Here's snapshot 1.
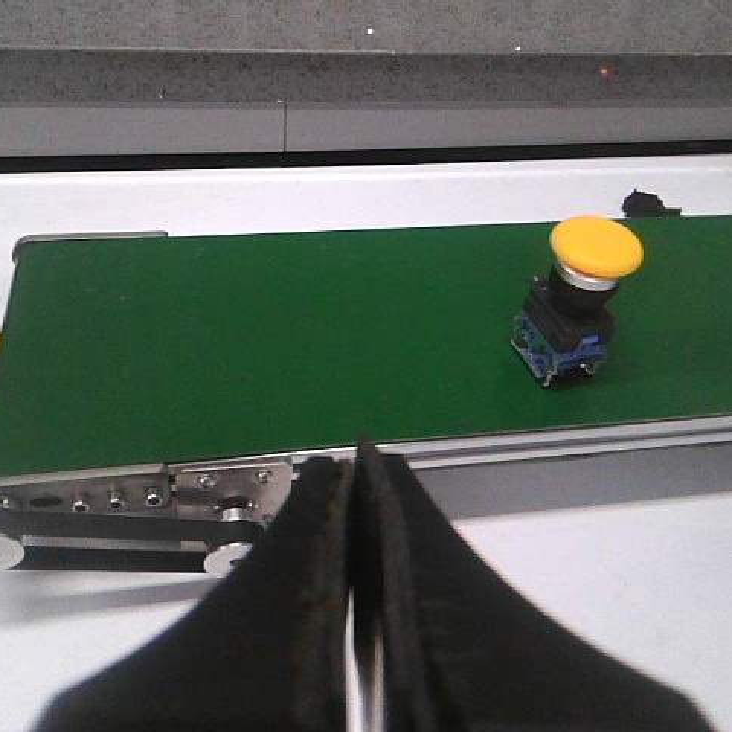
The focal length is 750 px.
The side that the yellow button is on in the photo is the right.
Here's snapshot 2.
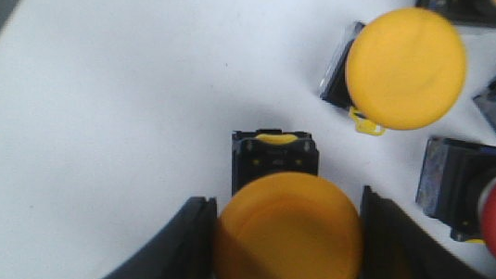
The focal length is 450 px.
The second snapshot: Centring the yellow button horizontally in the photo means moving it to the left.
